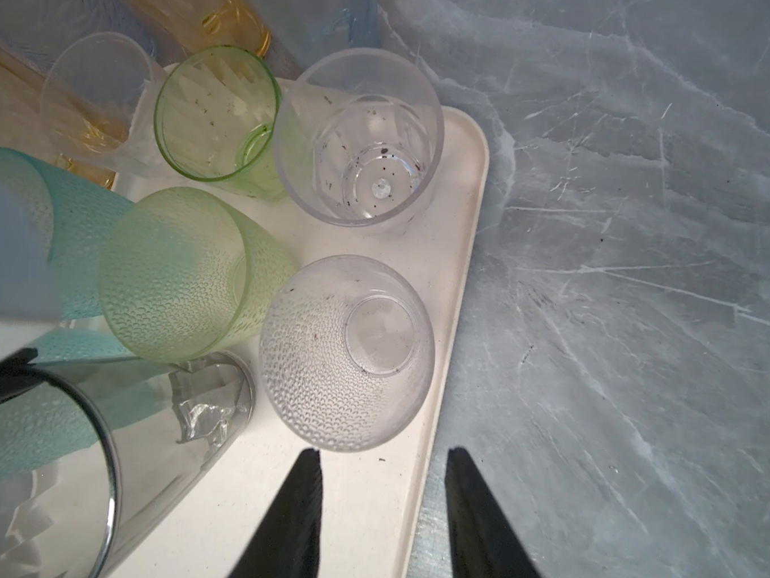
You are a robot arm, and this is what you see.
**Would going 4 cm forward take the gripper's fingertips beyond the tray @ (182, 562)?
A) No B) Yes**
A)

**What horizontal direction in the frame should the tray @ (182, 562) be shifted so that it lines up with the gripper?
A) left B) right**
B)

